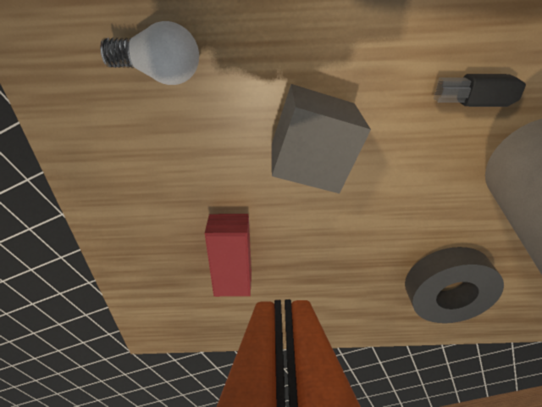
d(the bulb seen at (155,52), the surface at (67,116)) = 0.08 m
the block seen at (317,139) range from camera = 0.17 m
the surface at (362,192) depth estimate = 0.24 m
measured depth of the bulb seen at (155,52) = 0.16 m
